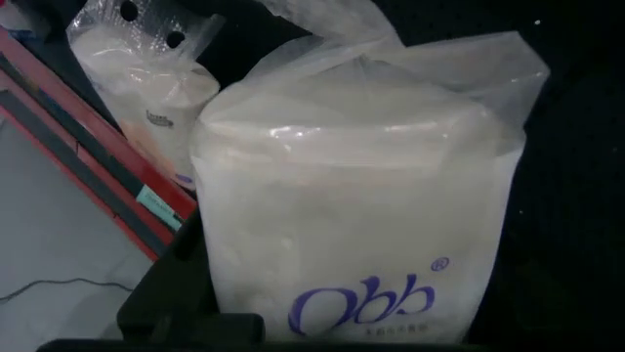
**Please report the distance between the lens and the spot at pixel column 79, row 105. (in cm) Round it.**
52

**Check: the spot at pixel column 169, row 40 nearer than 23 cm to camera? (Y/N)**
N

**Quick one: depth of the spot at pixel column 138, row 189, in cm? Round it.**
85

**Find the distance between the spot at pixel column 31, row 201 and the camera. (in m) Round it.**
1.26

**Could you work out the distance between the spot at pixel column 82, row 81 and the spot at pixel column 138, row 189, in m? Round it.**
0.38

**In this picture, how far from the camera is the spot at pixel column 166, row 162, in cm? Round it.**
38

